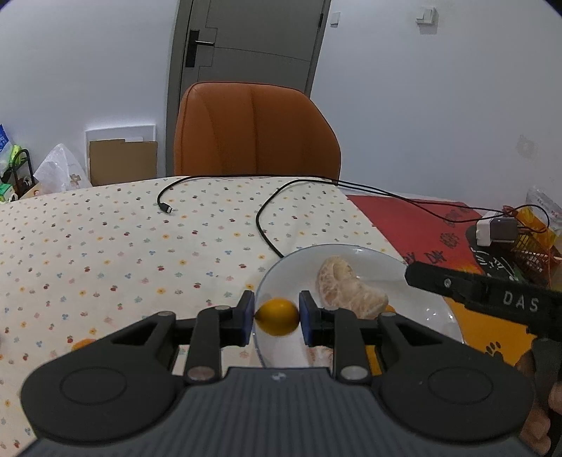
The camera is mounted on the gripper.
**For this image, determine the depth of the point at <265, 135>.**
Around 61.5 centimetres.

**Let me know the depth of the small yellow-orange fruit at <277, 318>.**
The camera is 12.9 centimetres from the small yellow-orange fruit at <277, 318>.

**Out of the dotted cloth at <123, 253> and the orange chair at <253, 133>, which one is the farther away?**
The orange chair is further.

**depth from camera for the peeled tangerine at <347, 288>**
Depth: 23.0 centimetres.

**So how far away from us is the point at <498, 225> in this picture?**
40.2 centimetres from the camera.

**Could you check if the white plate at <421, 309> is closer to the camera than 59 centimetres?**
Yes

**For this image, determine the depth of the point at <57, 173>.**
Maybe 101.8 centimetres.

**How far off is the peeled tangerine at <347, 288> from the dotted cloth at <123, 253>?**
Around 24.2 centimetres, point to point.

